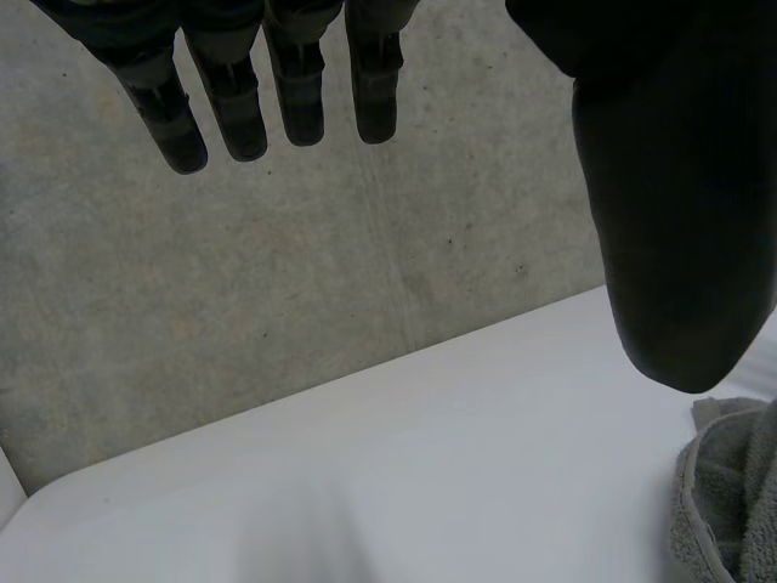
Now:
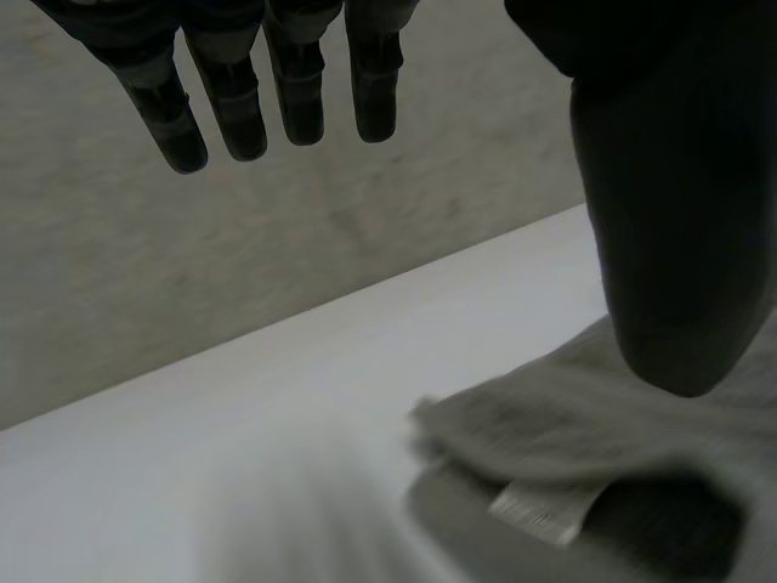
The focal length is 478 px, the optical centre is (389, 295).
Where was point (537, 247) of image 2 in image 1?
[603, 321]
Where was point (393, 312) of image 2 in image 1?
[457, 385]
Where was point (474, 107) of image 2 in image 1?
[548, 175]
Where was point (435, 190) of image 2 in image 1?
[504, 254]
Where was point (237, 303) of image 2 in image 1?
[313, 355]
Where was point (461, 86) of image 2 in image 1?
[537, 156]
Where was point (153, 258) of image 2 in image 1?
[244, 314]
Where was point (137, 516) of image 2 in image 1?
out of view
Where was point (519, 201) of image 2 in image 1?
[588, 264]
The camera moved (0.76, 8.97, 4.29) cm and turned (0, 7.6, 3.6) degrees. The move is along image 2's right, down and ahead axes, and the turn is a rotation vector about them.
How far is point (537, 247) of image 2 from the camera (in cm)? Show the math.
In image 1: (603, 321)
Lens distortion: small
Without the rotation = (603, 321) rotated by (0, -7.6, -3.6) degrees = (532, 309)
Disparity in y = 309 - 247 = 62 px
Pixels from centre = 309 - 295 = 14 px
Depth = (focal length * move down - pixels from centre * move ahead) / disparity = (478 * 8.97 - 14 * 4.29) / 62 = (4287.66 - 60.06) / 62 = 4227.6 / 62 = 68.2 cm
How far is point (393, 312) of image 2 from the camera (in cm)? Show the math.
In image 1: (457, 385)
Lens distortion: small
Without the rotation = (457, 385) rotated by (0, -7.6, -3.6) degrees = (399, 382)
Disparity in y = 382 - 312 = 70 px
Pixels from centre = 382 - 295 = 87 px
Depth = (focal length * move down - pixels from centre * move ahead) / disparity = (478 * 8.97 - 87 * 4.29) / 70 = (4287.66 - 373.23) / 70 = 3914.43 / 70 = 55.9 cm
